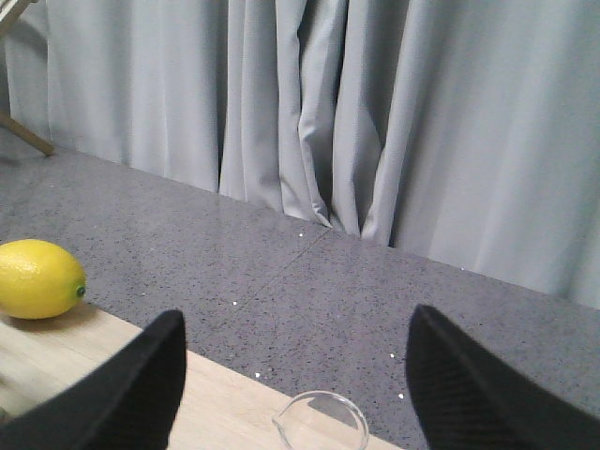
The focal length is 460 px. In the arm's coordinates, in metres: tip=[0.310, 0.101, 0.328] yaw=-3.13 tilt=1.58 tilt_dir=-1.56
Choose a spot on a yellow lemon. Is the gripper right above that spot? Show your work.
Yellow lemon: pixel (42, 277)
Going straight down, the gripper lands: below the picture
Offset right in the picture ~ -0.194 m
Offset up in the picture ~ 0.225 m
Picture right, in the arm's axes = (cos(yaw), sin(yaw)) = (cos(-3.13), sin(-3.13)) = (-1.000, -0.012)
Picture up, in the arm's axes = (-sin(yaw), cos(yaw)) = (0.012, -1.000)
Move = offset right * picture right + offset up * picture up = -0.194 * (-1.000, -0.012) + 0.225 * (0.012, -1.000) = (0.197, -0.223) m
New position = tip + move = (0.310, 0.101) + (0.197, -0.223) = (0.507, -0.122) m
Distance to move = sqrt(0.197**2 + (-0.223)**2) = 0.298 m
Lined up (within 0.02 m)? 0.298 >= 0.02, so no
